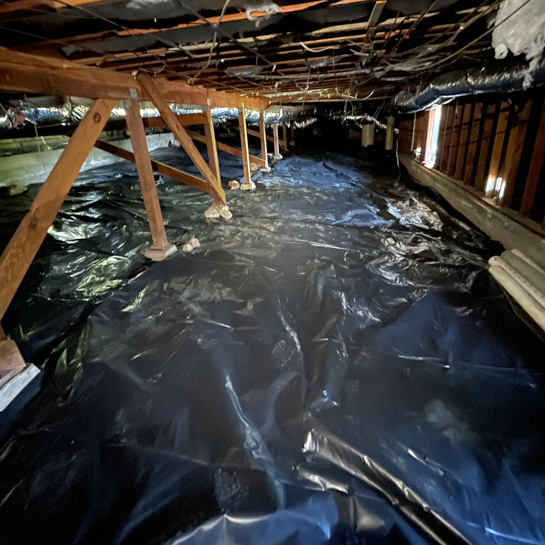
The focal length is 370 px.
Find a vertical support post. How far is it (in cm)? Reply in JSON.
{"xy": [147, 184], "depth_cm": 214.8}
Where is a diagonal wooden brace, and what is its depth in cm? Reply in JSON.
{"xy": [180, 133], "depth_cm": 232.9}
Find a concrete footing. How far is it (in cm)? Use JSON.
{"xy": [160, 252], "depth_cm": 223.3}
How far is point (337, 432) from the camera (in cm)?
125.0
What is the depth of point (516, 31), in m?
1.41
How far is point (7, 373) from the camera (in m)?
1.40
